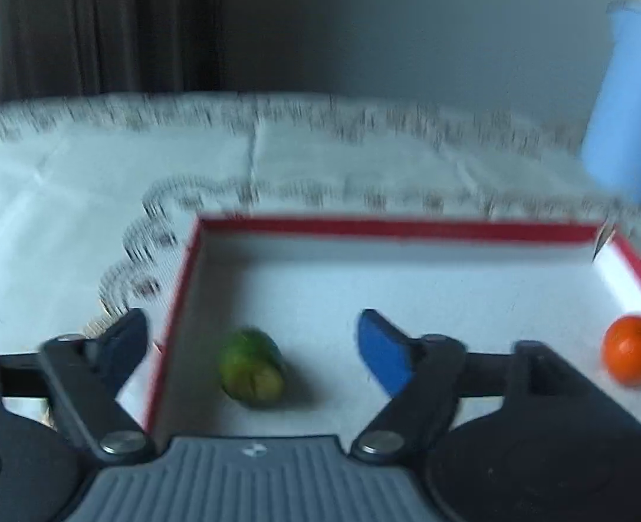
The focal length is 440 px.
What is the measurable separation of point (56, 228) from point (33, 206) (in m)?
0.046

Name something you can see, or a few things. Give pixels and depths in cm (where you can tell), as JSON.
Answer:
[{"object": "green fruit", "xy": [252, 368], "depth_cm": 18.4}, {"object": "red-rimmed white tray", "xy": [396, 229], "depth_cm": 28.0}, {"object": "orange mandarin", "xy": [632, 350]}]

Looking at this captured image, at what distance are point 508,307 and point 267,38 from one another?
1.072 meters

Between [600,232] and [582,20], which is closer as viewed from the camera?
[600,232]

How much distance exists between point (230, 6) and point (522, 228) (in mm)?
1097

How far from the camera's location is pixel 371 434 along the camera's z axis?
68 mm

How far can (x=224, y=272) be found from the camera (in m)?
0.264

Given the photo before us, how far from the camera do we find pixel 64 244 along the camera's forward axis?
0.270 meters

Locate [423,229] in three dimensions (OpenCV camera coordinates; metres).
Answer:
(0.068, -0.019, 0.283)

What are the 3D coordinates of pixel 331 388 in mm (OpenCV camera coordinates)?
(7, 62, 211)

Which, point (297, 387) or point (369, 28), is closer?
point (297, 387)

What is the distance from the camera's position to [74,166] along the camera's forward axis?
35.6cm

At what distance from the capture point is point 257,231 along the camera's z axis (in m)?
0.269

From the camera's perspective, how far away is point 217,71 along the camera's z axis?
1177 millimetres

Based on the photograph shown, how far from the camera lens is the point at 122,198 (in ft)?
1.062

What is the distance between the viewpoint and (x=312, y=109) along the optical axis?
1.693ft

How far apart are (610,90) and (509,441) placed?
53.5 centimetres

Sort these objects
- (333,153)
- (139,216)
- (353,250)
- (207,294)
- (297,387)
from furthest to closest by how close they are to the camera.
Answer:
1. (333,153)
2. (139,216)
3. (353,250)
4. (207,294)
5. (297,387)
